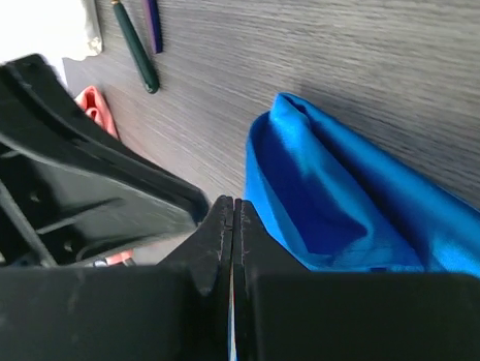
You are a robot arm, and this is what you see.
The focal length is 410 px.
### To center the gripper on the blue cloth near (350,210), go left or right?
Right

